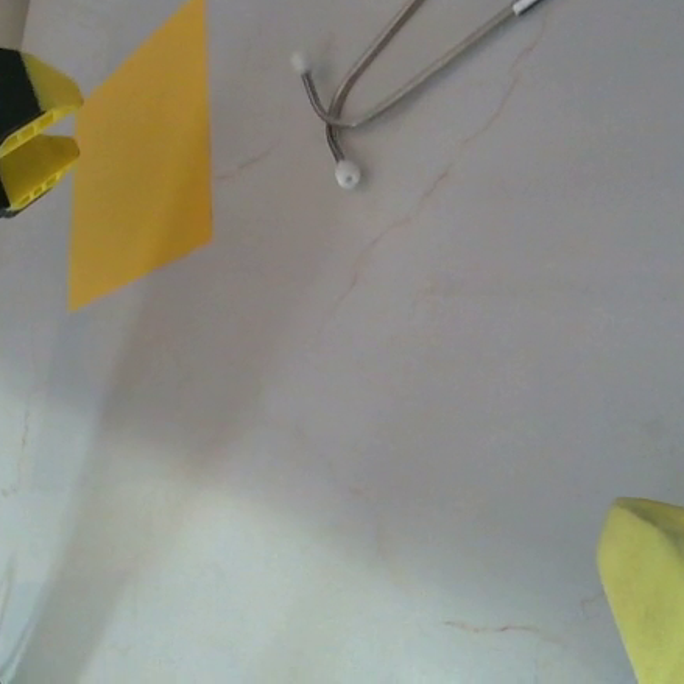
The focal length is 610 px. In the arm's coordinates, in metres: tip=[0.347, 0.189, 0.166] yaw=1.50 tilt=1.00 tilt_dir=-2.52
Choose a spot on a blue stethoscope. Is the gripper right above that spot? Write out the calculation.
Blue stethoscope: pixel (337, 123)
Where the gripper would land: (621, 492)
Error right in the picture: about -0.107 m
Error up in the picture: about 0.173 m
Picture right, in the arm's axes = (cos(yaw), sin(yaw)) = (cos(1.50), sin(1.50)) = (0.071, 0.997)
Picture up, in the arm's axes = (-sin(yaw), cos(yaw)) = (-0.997, 0.071)
Move = error right * picture right + error up * picture up = -0.107 * (0.071, 0.997) + 0.173 * (-0.997, 0.071) = (-0.180, -0.094) m
Target = tip + move = (0.347, 0.189) + (-0.180, -0.094) = (0.167, 0.095) m
Length of the move = sqrt((-0.180)^2 + (-0.094)^2) = 0.203 m
Lined up (within 0.02 m)? 0.203 >= 0.02, so no
